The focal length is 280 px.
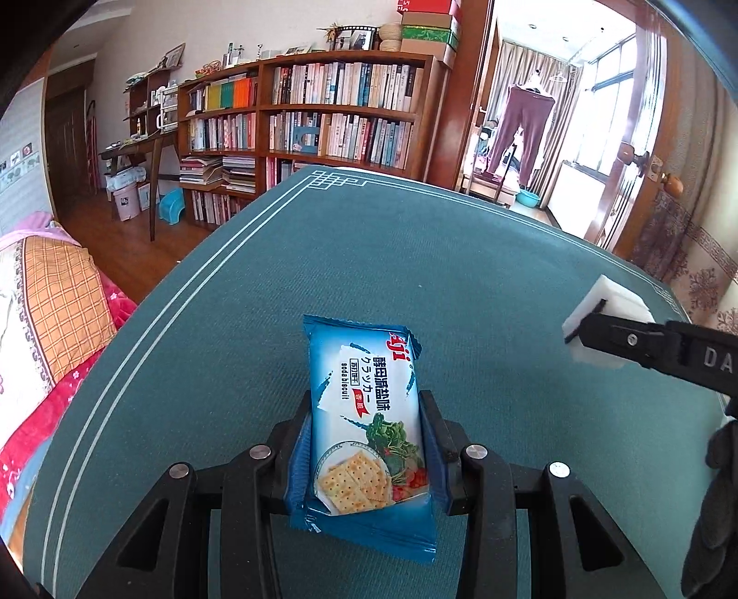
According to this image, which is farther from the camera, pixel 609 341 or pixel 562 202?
pixel 562 202

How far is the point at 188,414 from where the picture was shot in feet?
0.410

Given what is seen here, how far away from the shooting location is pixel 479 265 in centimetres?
25.8

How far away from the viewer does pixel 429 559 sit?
80 mm

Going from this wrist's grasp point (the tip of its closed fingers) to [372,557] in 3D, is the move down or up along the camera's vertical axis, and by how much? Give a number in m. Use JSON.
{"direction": "down", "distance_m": 0.066}

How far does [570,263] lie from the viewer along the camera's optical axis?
30.2cm

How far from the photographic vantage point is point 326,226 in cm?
27.2

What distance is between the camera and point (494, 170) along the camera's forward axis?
7.307ft

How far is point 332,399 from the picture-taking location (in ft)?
0.352

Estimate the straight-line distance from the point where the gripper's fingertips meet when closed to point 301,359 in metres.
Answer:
0.053

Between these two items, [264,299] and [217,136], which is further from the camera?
[217,136]

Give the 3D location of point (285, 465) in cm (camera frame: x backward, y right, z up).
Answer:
(-7.3, -2.5, -4.1)

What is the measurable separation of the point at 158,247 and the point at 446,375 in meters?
2.092

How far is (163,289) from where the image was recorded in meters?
0.186

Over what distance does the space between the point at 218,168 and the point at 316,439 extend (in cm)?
182.5

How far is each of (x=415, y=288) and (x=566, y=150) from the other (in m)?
4.484

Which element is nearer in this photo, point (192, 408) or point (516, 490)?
point (516, 490)

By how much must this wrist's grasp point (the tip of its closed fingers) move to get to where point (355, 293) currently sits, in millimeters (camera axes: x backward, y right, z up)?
(-77, -11, 57)

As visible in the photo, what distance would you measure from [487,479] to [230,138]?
1.816 m

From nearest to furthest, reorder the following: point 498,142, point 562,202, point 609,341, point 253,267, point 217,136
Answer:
point 609,341 < point 253,267 < point 217,136 < point 498,142 < point 562,202

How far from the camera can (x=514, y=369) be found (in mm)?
174

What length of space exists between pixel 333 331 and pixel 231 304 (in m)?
0.101

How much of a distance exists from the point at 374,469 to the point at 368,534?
27mm

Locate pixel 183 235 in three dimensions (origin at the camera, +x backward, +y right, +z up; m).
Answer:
(-1.624, -1.333, 0.631)

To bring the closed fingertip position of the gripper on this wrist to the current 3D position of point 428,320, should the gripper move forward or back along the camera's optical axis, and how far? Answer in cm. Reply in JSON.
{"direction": "forward", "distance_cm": 6.7}

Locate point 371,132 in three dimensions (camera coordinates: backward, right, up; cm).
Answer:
(-99.8, -0.1, 80.2)

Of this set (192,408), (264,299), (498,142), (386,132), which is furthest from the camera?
(498,142)
